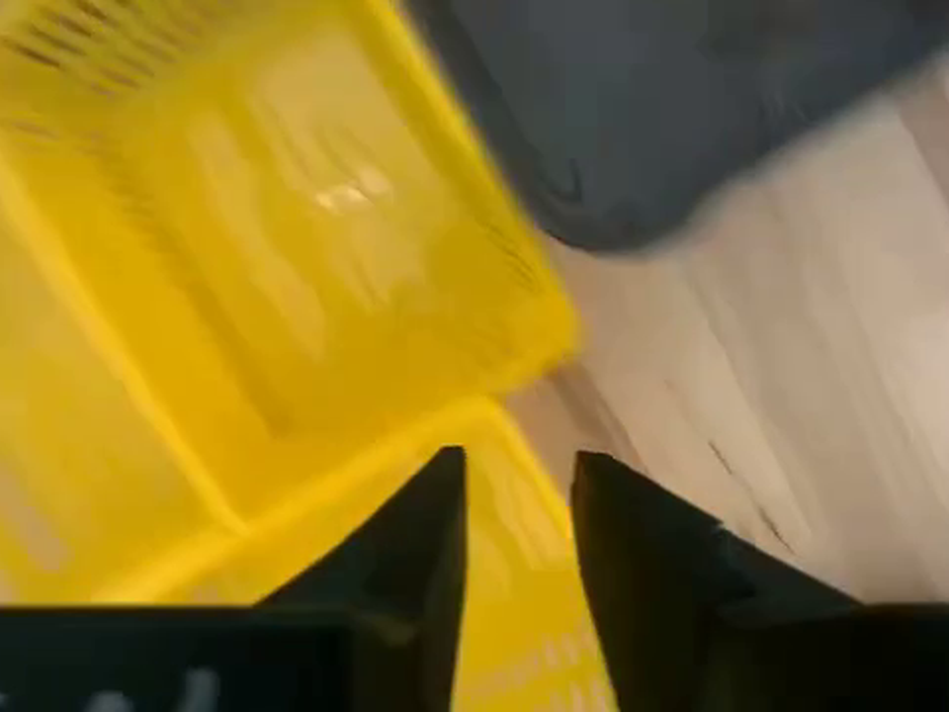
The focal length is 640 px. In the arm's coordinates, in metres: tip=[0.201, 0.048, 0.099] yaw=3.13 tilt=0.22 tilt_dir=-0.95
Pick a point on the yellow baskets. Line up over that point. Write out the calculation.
Yellow baskets: at (234, 258)
Spot straight below the gripper: (543, 356)
Error right in the image ≈ -0.104 m
Error up in the image ≈ 0.034 m
Image right, in the arm's axes = (cos(yaw), sin(yaw)) = (cos(3.13), sin(3.13)) = (-1.000, 0.012)
Image up, in the arm's axes = (-sin(yaw), cos(yaw)) = (-0.012, -1.000)
Move = error right · image right + error up · image up = -0.104 · (-1.000, 0.012) + 0.034 · (-0.012, -1.000) = (0.104, -0.035) m
Target = tip + move = (0.201, 0.048) + (0.104, -0.035) = (0.305, 0.013) m
Distance to move = √(0.104² + (-0.035)²) = 0.110 m
Lined up before moving (within 0.02 m)? 0.110 ≥ 0.02, so no
